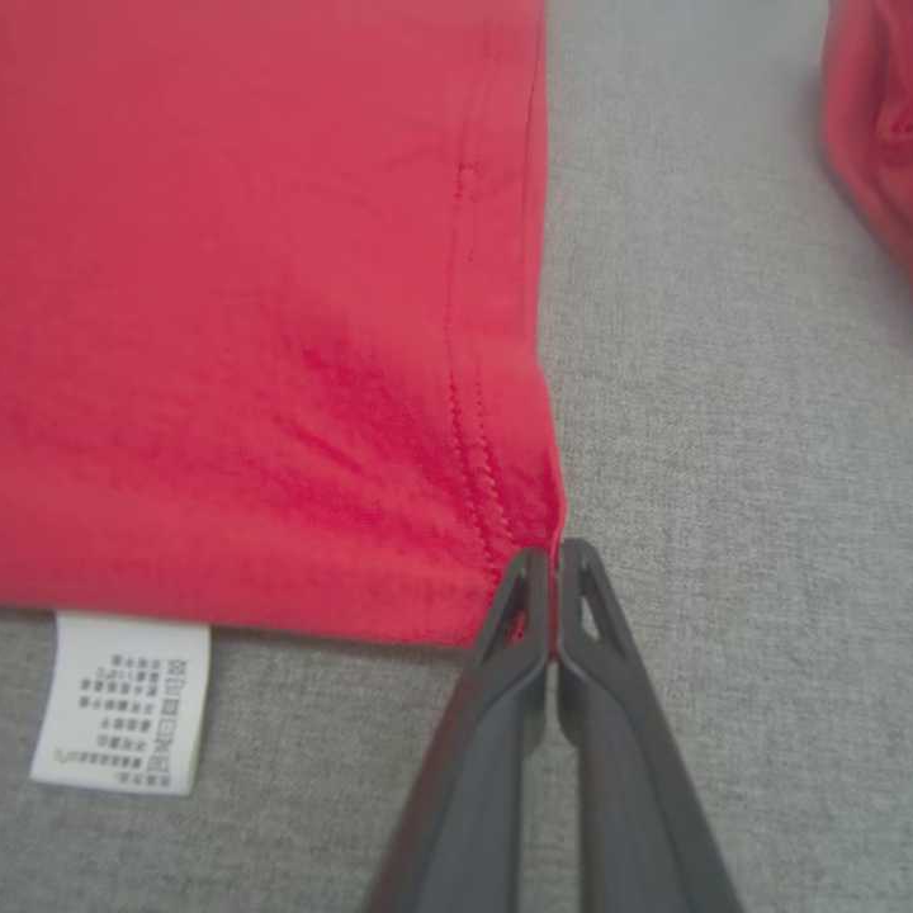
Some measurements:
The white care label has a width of 2.5 cm.
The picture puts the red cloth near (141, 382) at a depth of 12.4 cm.
